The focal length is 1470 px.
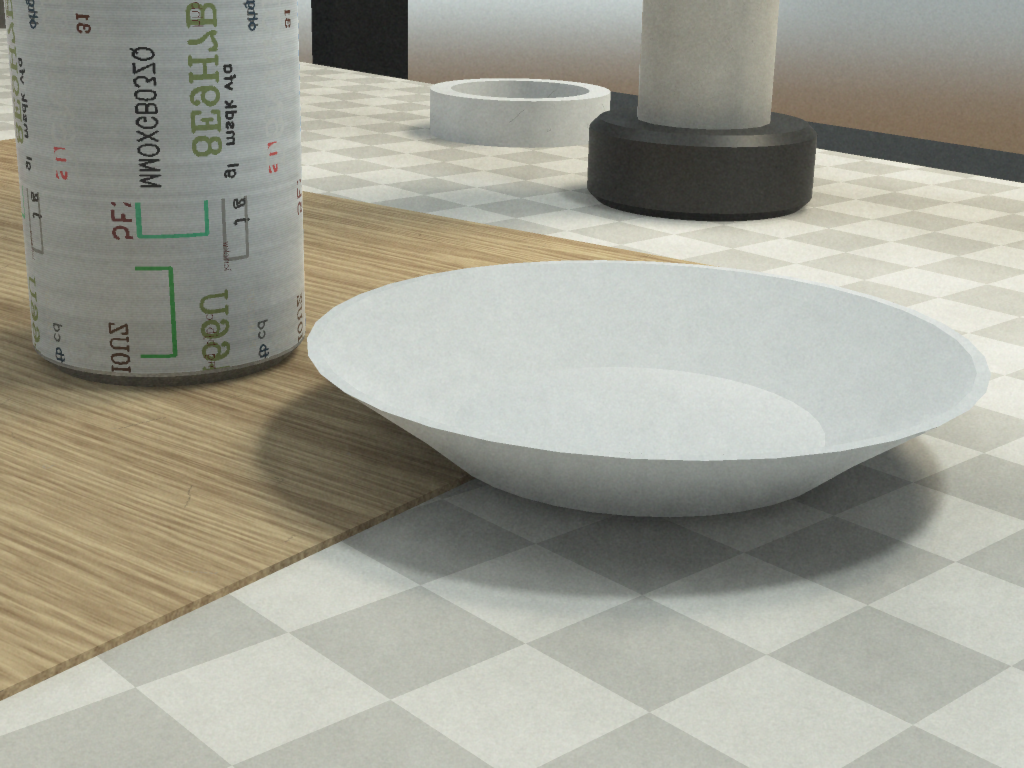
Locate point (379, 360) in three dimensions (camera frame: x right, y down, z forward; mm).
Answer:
(-32, -6, 355)

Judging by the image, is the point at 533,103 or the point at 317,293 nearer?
the point at 317,293

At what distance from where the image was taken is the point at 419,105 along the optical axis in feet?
2.986

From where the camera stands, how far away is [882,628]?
267 millimetres

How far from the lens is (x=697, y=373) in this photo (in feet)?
1.277

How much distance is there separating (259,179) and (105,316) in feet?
0.171

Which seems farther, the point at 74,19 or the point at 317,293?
the point at 317,293

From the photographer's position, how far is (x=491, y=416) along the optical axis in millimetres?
354

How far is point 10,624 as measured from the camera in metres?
0.258

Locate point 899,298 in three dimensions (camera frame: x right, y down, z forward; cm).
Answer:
(12.9, -2.8, 49.0)

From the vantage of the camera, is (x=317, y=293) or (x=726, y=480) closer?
(x=726, y=480)

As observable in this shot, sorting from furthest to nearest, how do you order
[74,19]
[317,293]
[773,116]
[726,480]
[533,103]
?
[533,103]
[773,116]
[317,293]
[74,19]
[726,480]

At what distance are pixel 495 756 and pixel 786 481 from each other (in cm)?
9.8

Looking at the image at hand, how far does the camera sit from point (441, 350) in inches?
14.89

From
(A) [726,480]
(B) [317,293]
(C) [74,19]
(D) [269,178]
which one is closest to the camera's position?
(A) [726,480]

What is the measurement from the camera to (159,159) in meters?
0.360

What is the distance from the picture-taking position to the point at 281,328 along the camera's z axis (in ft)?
1.293

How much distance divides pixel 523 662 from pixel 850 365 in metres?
0.153

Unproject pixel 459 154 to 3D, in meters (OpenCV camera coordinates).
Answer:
(-0.026, -0.116, 0.742)

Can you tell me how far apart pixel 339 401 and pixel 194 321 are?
0.139ft

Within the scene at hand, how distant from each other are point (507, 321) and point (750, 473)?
0.422ft

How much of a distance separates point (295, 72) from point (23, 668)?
0.193 meters

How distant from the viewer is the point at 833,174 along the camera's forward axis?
711 millimetres
